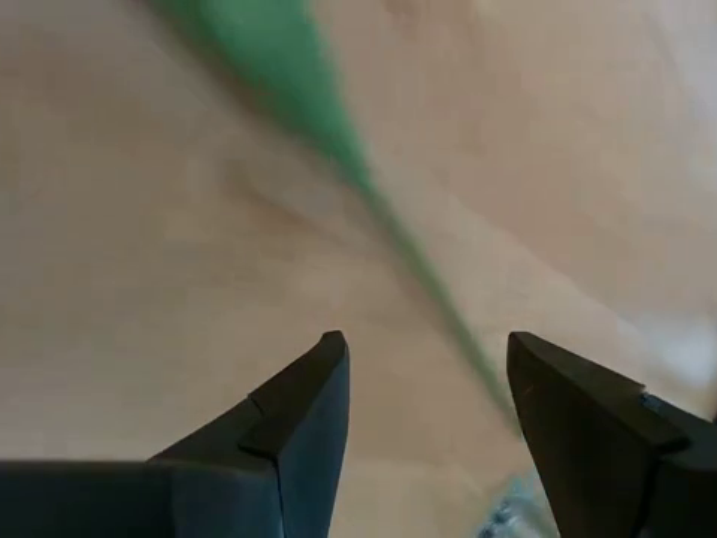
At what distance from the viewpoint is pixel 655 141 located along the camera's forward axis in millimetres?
214

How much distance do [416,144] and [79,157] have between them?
87 millimetres

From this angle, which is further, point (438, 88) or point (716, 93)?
point (716, 93)

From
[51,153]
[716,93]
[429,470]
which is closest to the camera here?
[51,153]

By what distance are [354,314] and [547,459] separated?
81 millimetres

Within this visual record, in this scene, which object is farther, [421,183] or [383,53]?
[421,183]

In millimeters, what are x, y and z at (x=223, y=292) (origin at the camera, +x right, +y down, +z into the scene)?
(-35, 6, 128)

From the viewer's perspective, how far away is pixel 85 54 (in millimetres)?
96

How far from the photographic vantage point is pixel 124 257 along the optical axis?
0.369 feet

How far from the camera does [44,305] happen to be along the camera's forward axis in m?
0.107

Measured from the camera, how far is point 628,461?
0.061m

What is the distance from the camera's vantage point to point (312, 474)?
0.244 ft

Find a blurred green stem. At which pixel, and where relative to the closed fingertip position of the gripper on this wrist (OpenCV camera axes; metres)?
[348,157], offset (-0.018, -0.051, 0.025)

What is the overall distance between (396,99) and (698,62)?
6.69 inches

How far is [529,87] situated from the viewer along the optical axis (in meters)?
0.162

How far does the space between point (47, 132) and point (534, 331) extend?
18.9 cm

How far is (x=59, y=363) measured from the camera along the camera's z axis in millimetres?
113

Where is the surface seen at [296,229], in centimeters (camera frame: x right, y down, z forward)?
(-1.7, -1.1, 13.3)
